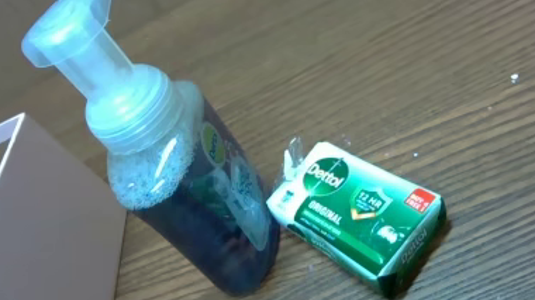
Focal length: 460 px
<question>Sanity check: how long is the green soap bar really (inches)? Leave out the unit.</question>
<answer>3.4</answer>
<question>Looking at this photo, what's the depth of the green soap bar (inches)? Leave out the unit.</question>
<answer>9.4</answer>
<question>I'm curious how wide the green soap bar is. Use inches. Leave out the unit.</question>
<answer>2.1</answer>
